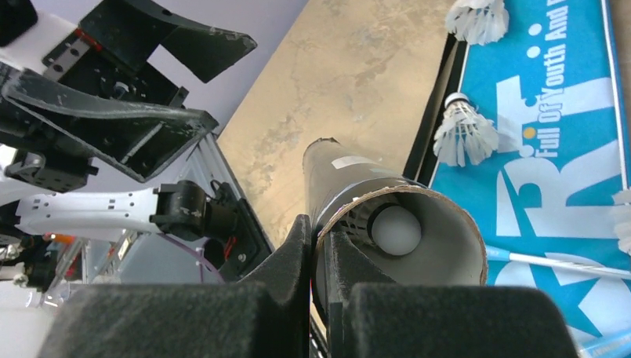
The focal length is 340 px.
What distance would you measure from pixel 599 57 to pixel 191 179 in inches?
30.07

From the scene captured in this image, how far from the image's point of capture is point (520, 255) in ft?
1.00

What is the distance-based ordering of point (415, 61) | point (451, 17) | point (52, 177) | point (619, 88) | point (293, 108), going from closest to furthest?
point (619, 88) < point (52, 177) < point (451, 17) < point (415, 61) < point (293, 108)

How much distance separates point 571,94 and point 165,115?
35.3cm

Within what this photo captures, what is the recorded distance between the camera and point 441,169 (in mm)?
397

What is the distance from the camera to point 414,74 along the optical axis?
476 millimetres

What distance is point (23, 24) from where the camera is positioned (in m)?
0.24

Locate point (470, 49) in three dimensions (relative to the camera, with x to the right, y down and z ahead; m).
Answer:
(0.186, -0.155, 0.403)

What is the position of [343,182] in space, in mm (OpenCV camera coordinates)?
(12, 1, 140)

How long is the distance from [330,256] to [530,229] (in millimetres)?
299

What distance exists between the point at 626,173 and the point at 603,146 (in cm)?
2.9

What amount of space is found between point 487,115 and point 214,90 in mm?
590

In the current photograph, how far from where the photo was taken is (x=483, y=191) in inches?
14.06

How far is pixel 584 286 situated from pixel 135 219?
0.56 metres

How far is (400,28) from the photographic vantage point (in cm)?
51.7

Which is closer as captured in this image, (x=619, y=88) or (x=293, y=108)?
(x=619, y=88)

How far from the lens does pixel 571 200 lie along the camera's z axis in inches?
11.70

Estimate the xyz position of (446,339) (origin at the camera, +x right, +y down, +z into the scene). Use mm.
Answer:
(12, 14, 30)

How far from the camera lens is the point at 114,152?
0.24 metres

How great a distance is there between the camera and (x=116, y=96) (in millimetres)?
277

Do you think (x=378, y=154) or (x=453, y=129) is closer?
(x=453, y=129)

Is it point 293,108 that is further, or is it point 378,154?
point 293,108

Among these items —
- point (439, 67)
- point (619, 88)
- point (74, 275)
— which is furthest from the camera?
point (74, 275)
